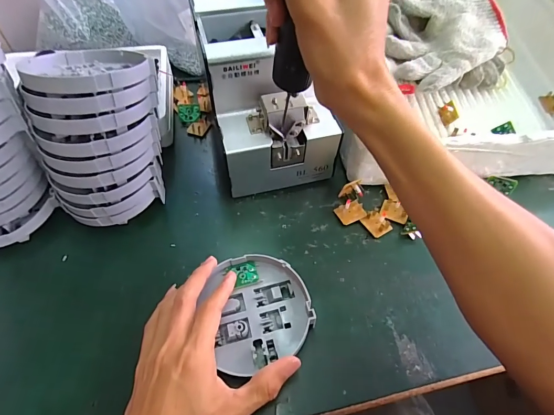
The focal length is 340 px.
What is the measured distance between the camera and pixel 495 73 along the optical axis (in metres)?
0.45

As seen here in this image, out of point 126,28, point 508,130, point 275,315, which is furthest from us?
point 126,28

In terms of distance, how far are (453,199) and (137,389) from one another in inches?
10.34

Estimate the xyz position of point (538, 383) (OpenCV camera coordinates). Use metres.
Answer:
(0.161, 0.108, 0.210)

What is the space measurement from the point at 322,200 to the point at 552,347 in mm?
247

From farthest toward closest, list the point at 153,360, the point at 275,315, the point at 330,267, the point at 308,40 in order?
the point at 330,267 → the point at 275,315 → the point at 153,360 → the point at 308,40

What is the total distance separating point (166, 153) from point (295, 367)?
29.9 cm

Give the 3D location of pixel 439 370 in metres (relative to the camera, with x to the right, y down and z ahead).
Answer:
(0.140, 0.140, 0.293)

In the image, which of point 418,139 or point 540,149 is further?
point 540,149

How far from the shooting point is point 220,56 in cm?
30.9

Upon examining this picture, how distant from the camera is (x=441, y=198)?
0.22 m

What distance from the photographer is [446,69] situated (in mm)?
435

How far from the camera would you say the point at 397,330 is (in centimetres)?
31.3

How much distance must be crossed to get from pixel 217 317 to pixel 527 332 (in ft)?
0.69

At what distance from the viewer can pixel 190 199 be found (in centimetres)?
39.4

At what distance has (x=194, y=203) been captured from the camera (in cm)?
39.2

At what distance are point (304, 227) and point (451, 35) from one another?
0.33 metres

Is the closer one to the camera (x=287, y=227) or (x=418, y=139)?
(x=418, y=139)

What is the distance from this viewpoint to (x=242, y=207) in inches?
15.40

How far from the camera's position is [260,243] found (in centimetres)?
36.4

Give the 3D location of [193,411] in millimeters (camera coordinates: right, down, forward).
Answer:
(-57, 139, 233)

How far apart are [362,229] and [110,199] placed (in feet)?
0.86

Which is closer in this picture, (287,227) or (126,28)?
(287,227)
